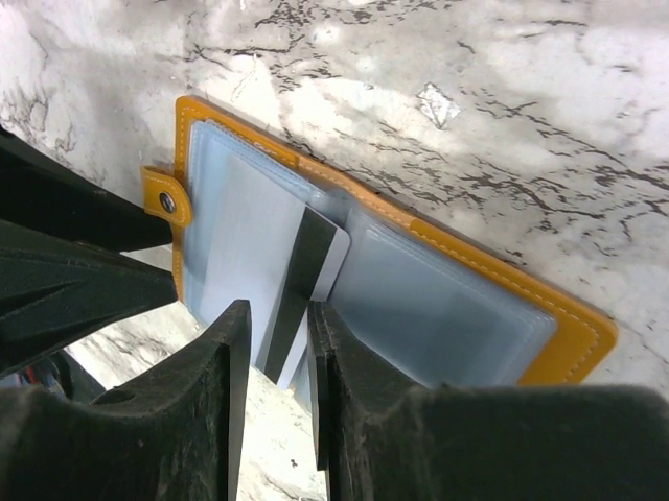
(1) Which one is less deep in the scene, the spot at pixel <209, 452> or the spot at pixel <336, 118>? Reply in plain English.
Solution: Depth-wise, of the spot at pixel <209, 452> and the spot at pixel <336, 118>, the nearer is the spot at pixel <209, 452>.
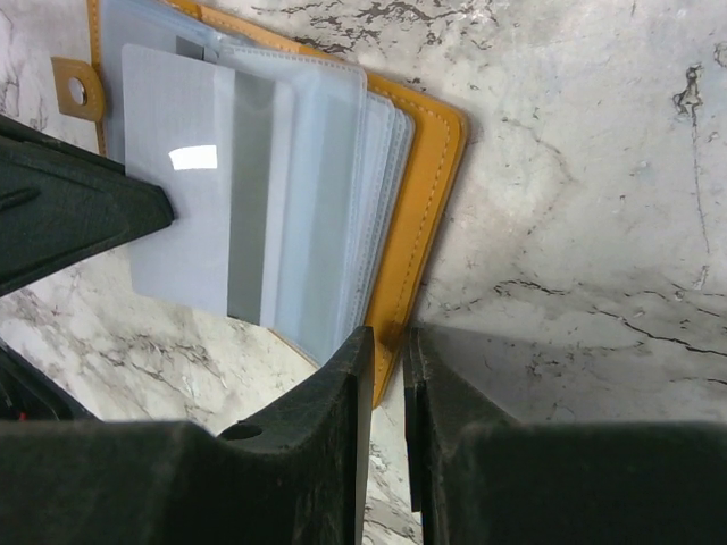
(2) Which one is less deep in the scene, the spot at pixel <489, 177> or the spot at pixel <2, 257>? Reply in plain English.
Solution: Depth-wise, of the spot at pixel <489, 177> and the spot at pixel <2, 257>, the nearer is the spot at pixel <489, 177>.
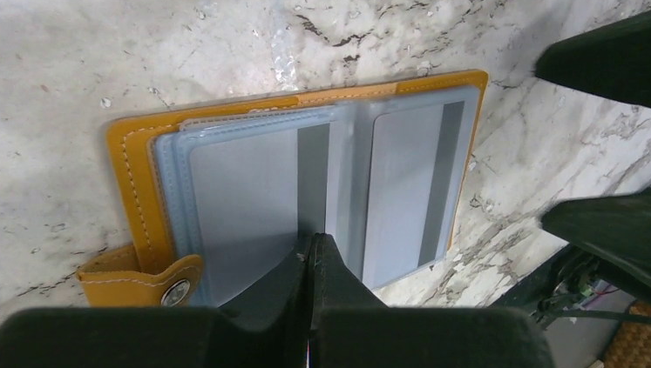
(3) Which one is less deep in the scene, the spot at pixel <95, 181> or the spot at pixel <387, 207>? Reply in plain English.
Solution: Depth-wise, of the spot at pixel <95, 181> and the spot at pixel <387, 207>, the nearer is the spot at pixel <95, 181>.
